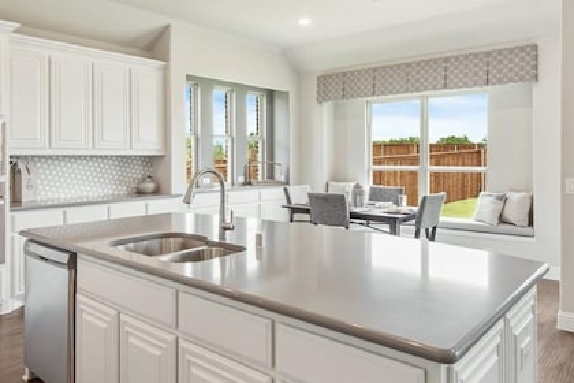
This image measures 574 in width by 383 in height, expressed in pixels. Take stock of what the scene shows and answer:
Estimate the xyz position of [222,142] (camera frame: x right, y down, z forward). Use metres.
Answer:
(-0.94, -0.71, 6.58)

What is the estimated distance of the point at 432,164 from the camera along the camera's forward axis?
6214 mm

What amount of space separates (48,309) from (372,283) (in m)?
1.80

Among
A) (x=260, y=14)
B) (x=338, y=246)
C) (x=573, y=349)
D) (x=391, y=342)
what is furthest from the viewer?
(x=260, y=14)

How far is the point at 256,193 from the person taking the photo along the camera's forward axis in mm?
6254

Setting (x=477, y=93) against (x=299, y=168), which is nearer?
(x=477, y=93)

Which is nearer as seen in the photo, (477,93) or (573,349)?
(573,349)

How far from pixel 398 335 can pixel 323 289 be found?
388 mm

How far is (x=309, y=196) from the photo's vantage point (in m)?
4.97

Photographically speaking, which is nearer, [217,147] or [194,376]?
[194,376]

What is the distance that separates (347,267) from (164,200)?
3745mm

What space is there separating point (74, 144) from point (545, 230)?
5.11m

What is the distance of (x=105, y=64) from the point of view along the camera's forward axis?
15.6 feet

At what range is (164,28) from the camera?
5221 millimetres

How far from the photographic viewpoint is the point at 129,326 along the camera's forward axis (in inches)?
75.8

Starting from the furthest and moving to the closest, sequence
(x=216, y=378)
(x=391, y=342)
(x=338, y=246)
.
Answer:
(x=338, y=246) > (x=216, y=378) > (x=391, y=342)

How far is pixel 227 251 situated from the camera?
2174 mm

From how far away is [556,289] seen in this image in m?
4.57

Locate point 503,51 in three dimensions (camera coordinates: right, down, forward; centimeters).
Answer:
(249, -161, 506)

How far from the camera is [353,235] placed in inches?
92.7

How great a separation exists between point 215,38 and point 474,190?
153 inches

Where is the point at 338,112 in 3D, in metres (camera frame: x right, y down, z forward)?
(0.82, -1.25, 7.08)

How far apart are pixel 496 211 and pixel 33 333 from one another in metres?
4.84
